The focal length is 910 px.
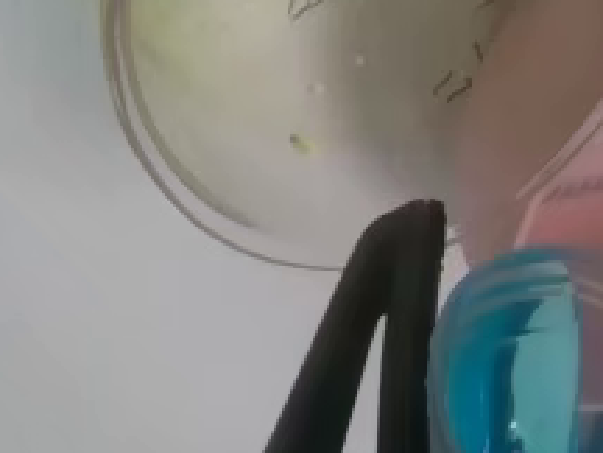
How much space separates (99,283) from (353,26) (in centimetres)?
9.6

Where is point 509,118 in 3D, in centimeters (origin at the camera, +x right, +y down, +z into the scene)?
(5.0, -2.6, 21.6)

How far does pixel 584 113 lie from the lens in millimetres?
180

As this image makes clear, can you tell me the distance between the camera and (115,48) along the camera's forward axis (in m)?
0.214

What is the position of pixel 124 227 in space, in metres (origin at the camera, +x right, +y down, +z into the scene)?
(-0.045, 0.001, 0.248)

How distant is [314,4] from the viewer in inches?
9.04

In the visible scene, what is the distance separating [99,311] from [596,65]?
15.0cm

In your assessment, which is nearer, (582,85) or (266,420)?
(582,85)

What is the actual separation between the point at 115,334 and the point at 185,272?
0.027m

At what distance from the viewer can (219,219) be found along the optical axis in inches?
10.15

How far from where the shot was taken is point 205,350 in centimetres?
28.5

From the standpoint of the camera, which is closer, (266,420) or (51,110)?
(51,110)

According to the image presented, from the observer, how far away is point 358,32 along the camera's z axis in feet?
0.785

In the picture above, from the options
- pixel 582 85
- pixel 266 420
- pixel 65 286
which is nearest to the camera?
pixel 582 85

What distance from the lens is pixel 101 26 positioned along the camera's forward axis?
21.2 cm

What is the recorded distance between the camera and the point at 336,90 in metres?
0.247

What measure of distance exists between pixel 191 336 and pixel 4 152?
0.083 meters

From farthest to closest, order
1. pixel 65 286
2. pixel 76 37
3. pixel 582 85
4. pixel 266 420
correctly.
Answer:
pixel 266 420 → pixel 65 286 → pixel 76 37 → pixel 582 85

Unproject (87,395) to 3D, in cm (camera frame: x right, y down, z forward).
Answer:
(-6.1, 5.0, 27.8)

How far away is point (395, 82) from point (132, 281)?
3.54 inches

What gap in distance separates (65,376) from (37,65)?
0.096 metres

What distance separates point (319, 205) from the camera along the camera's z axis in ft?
0.881
